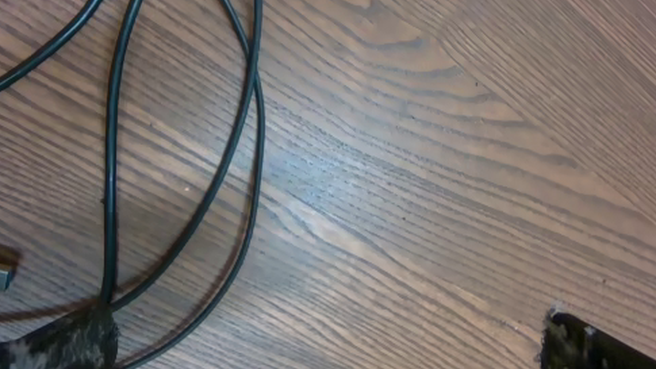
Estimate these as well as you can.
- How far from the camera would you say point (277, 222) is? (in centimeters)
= 23.8
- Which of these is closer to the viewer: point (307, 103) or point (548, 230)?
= point (307, 103)
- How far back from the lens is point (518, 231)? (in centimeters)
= 29.2
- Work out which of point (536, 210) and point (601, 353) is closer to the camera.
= point (601, 353)
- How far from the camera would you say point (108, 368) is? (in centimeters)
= 9.5
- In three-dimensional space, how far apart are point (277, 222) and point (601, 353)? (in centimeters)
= 17.9
